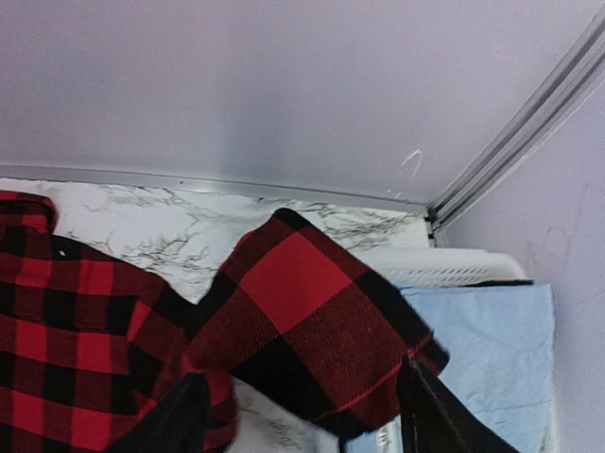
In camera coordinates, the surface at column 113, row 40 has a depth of 0.228 meters.
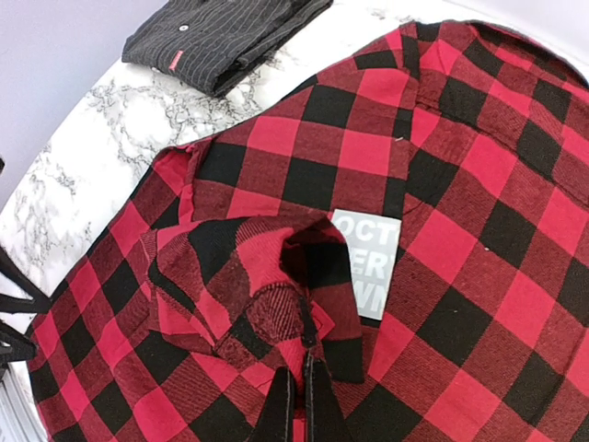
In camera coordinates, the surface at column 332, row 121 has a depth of 0.254 meters.
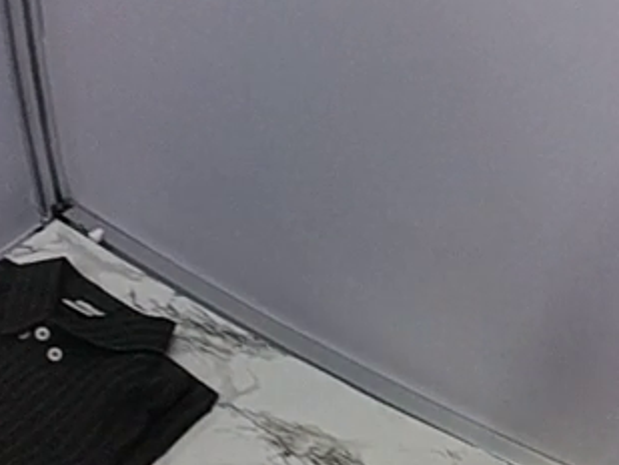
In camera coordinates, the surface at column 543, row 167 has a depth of 0.403 meters.
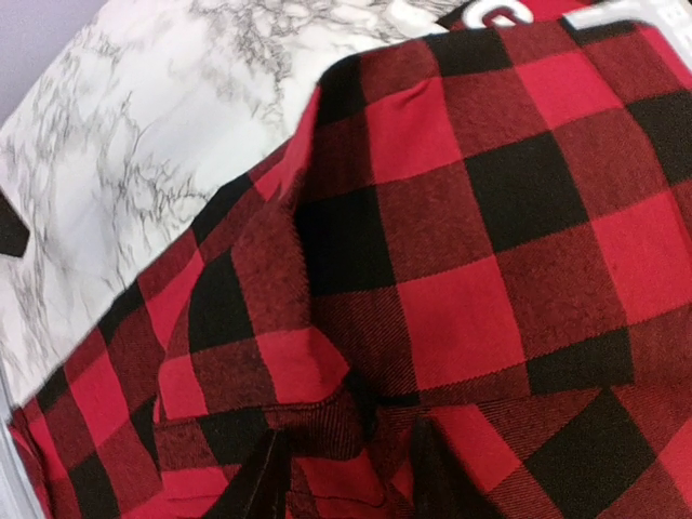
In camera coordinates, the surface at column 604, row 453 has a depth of 0.095 meters.
